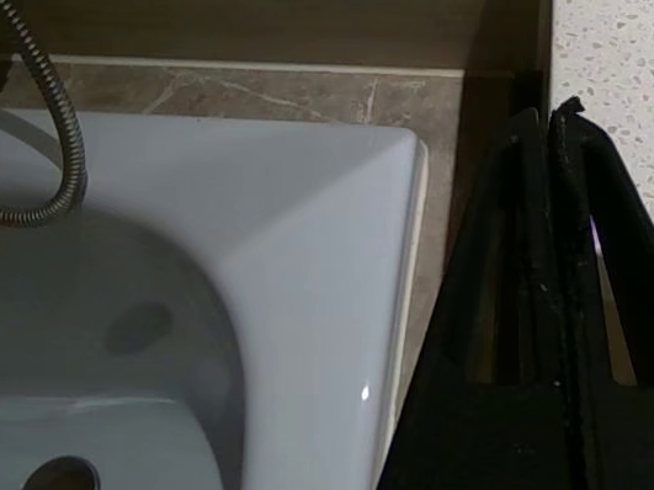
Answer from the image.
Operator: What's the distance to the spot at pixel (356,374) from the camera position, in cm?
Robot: 51.0
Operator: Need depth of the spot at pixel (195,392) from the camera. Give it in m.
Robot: 0.880
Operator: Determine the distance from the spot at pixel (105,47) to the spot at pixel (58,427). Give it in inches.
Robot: 17.4
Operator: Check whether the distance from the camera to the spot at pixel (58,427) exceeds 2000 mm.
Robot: No
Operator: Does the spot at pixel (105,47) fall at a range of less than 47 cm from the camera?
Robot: No
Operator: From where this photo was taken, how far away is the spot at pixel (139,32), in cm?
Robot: 67.9
